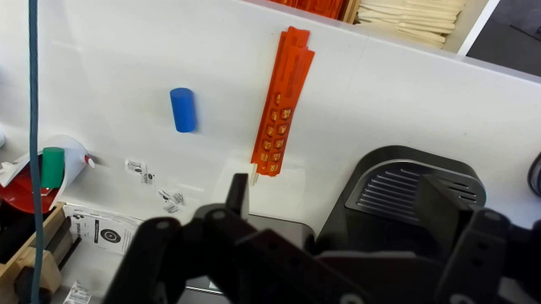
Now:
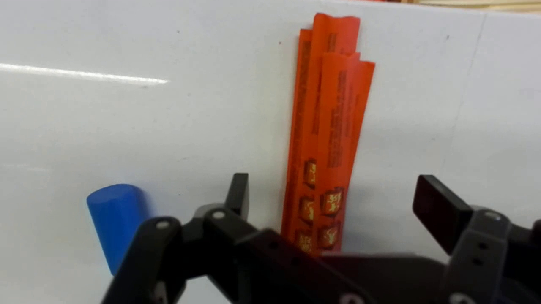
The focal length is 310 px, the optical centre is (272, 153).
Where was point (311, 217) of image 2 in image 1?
[274, 119]
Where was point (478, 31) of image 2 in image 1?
[364, 45]
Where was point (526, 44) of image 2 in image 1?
[384, 55]
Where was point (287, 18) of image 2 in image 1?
[277, 23]
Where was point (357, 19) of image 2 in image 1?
[308, 31]
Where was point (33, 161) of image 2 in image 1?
[139, 70]
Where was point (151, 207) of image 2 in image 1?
[197, 102]
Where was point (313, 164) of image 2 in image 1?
[279, 95]
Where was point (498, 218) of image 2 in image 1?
on the gripper
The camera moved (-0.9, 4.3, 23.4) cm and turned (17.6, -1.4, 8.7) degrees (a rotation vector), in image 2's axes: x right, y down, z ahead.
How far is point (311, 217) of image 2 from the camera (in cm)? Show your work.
Same point in image 1: (274, 119)
Lens distortion: small
Without the rotation = (274, 119) rotated by (-17.6, 1.4, -8.7) degrees = (284, 214)
Parallax in x = 284 - 311 = -27 px
Pixels from centre = 284 - 272 = 12 px
Depth = (focal length * move right - pixels from centre * move ahead) / parallax = (310 * (-0.9) - 12 * 23.4) / (-27) = (-279 - 280.8) / (-27) = -559.8 / (-27) = 20.7 cm
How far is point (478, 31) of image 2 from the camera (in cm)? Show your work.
Same point in image 1: (364, 45)
Lens distortion: small
Without the rotation = (364, 45) rotated by (-17.6, 1.4, -8.7) degrees = (357, 131)
Parallax in x = 357 - 478 = -121 px
Pixels from centre = 357 - 272 = 85 px
Depth = (focal length * move right - pixels from centre * move ahead) / parallax = (310 * (-0.9) - 85 * 23.4) / (-121) = (-279 - 1989) / (-121) = -2268 / (-121) = 18.7 cm
